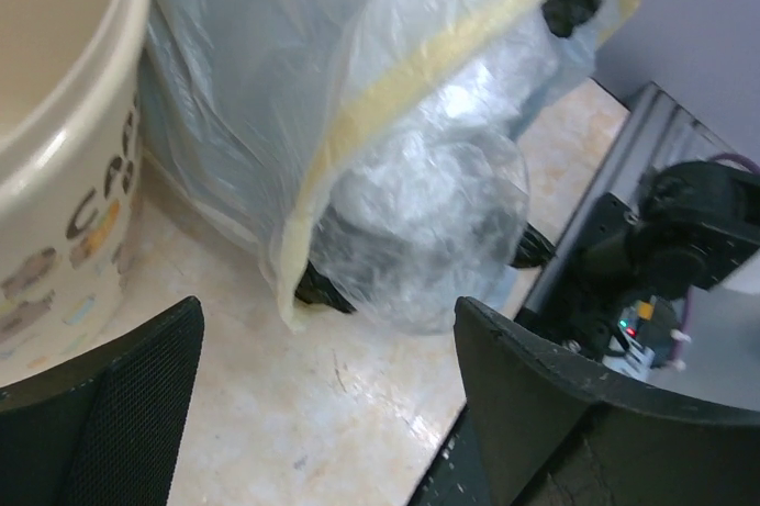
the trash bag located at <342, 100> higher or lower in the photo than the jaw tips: higher
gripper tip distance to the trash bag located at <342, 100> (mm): 67
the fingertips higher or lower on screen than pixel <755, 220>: lower
